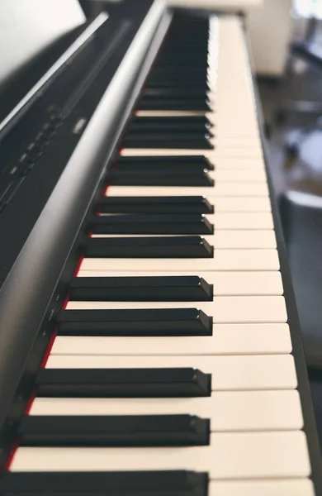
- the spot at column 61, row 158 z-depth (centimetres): 50.6
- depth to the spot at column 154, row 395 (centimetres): 39.0
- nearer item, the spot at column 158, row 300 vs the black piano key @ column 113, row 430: black piano key @ column 113, row 430
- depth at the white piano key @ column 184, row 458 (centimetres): 36.4
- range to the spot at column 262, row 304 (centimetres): 44.6
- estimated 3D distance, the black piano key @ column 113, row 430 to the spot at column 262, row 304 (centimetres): 12.7
